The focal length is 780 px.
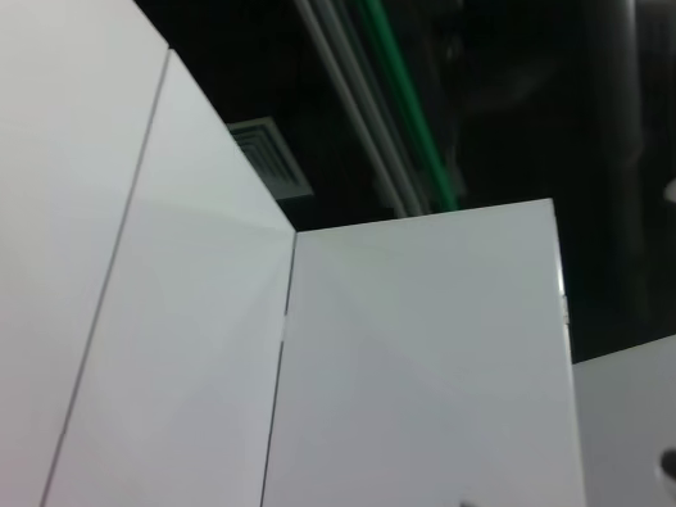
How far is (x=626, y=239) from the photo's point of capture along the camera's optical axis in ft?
12.82

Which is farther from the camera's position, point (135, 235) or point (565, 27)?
point (565, 27)

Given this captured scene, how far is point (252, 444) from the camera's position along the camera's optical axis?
3.383 ft

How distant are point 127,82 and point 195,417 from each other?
38.9 centimetres

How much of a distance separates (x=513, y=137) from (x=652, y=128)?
56.9cm

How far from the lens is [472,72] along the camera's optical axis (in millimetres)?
2986

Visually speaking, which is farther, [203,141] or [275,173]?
[275,173]

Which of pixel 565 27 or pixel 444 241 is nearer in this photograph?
pixel 444 241

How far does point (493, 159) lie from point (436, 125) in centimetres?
39.2

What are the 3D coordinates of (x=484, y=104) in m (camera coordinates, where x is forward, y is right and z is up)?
(3.139, 0.579, 0.592)

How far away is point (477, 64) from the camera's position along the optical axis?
2.96 meters

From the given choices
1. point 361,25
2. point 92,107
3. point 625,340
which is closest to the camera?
point 92,107

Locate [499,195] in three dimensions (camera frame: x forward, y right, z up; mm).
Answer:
(3710, 756, 271)

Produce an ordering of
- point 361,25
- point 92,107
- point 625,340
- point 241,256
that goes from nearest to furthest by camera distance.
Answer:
point 92,107, point 241,256, point 361,25, point 625,340

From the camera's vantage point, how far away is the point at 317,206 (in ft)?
11.86

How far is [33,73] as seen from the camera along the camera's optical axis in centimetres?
70.5

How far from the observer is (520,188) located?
144.10 inches

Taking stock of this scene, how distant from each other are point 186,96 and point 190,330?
11.77 inches

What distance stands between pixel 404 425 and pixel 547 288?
27.2 centimetres

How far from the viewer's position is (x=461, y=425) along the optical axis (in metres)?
1.02

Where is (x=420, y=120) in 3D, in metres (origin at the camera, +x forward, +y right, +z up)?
(3.070, 0.320, 0.522)

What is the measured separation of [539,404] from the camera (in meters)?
1.00

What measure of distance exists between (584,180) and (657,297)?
1.30 metres
